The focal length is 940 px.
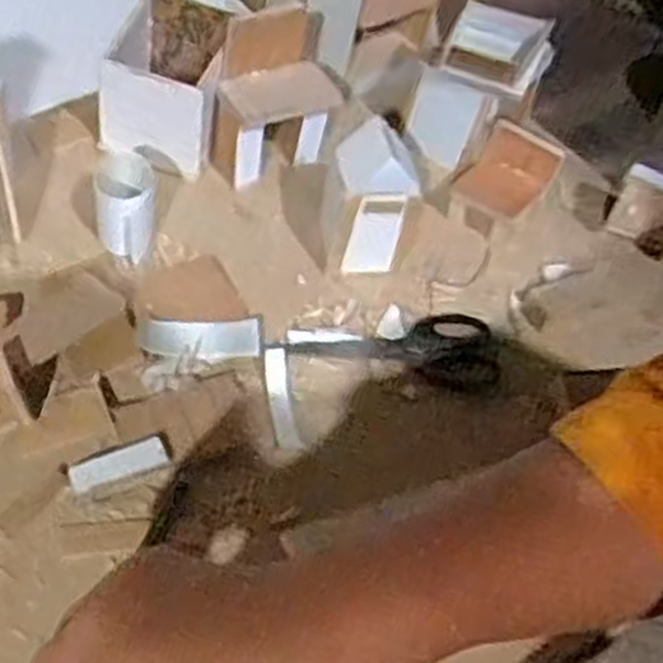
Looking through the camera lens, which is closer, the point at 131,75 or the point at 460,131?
the point at 131,75

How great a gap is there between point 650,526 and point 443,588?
7.8 centimetres

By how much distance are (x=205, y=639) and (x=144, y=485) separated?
216 mm

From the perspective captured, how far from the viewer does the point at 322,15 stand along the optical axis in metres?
0.746

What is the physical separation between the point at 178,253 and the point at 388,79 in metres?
0.270

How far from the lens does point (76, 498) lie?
1.714ft

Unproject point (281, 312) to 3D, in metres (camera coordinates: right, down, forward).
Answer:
(-0.035, -0.013, 0.628)

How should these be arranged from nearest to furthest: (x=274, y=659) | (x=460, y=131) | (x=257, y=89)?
(x=274, y=659)
(x=257, y=89)
(x=460, y=131)

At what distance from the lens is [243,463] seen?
555 mm

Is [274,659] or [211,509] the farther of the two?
[211,509]

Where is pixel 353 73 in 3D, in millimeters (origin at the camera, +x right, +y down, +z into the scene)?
(14, -213, 800)

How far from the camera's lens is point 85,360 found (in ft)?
1.881

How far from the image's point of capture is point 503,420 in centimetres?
60.4

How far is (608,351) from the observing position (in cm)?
64.8

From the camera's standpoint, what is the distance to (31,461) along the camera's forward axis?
52.9cm

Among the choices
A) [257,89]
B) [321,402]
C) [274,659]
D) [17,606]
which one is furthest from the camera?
[257,89]

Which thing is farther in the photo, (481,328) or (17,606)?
(481,328)

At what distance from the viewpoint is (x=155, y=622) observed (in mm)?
326

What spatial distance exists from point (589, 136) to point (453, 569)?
6.555 ft

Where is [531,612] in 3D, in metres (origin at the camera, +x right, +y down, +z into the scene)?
(0.070, 0.103, 0.366)

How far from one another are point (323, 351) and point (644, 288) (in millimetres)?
230

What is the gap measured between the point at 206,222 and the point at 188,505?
0.232m

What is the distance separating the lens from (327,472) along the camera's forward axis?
0.564 m
